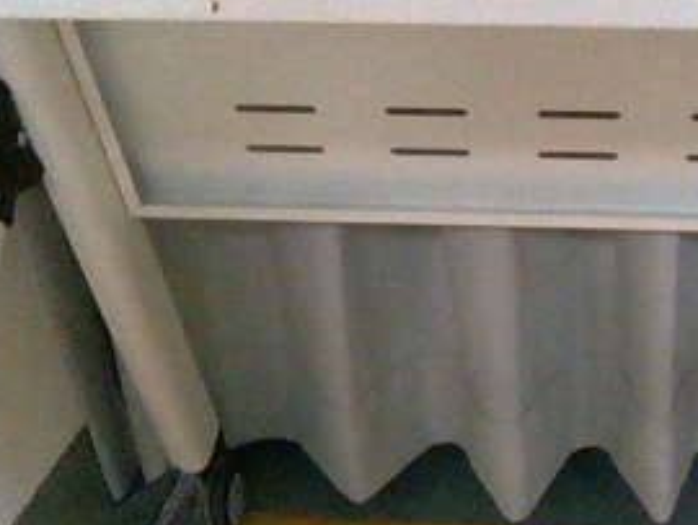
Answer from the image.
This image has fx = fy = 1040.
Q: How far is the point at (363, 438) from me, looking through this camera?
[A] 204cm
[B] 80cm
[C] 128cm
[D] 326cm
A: [B] 80cm
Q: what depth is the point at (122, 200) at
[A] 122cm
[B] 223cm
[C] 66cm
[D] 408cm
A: [C] 66cm
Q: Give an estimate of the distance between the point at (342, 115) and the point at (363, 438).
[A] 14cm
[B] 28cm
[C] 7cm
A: [B] 28cm
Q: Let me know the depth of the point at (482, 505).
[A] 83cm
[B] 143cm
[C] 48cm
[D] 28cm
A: [A] 83cm
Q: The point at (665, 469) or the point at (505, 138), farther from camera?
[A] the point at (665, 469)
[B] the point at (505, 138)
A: [A] the point at (665, 469)
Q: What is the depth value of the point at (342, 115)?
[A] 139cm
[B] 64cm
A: [B] 64cm
